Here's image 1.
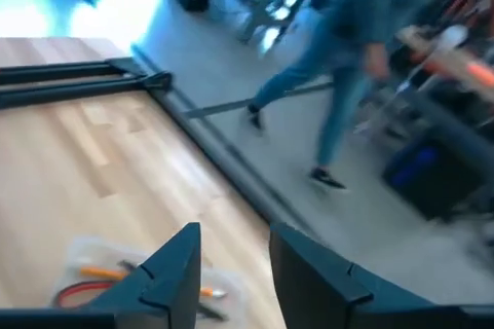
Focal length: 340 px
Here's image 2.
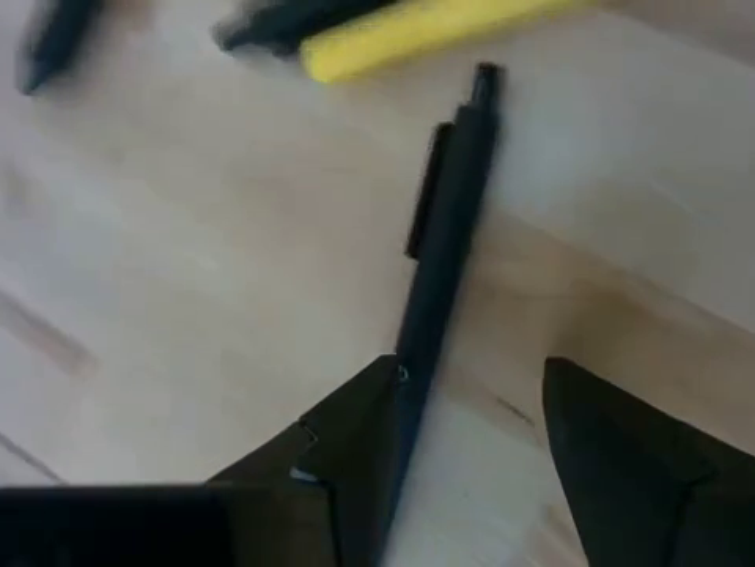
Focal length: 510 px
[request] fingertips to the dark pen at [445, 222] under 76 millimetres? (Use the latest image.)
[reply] Yes
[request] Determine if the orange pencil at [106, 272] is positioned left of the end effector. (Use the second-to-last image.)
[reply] Yes
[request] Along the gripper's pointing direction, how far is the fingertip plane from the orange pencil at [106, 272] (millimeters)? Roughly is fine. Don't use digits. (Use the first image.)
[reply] Two hundred thirty-two millimetres
